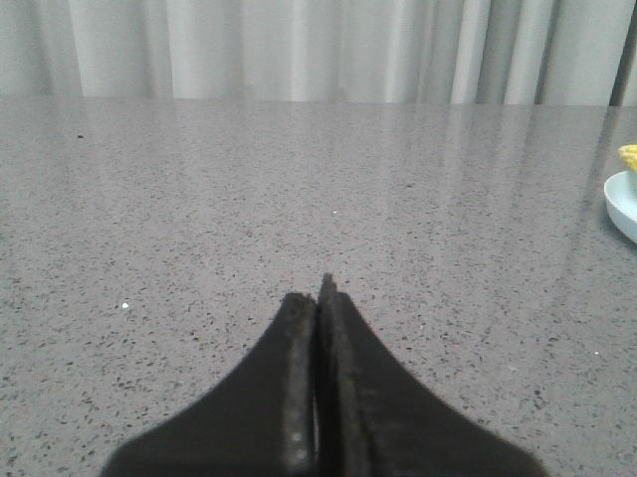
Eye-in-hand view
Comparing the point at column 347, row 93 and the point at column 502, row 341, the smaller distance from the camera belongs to the point at column 502, row 341.
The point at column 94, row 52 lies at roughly 693 mm from the camera.
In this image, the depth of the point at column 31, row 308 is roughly 253 mm.
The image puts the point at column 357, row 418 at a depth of 69 mm.
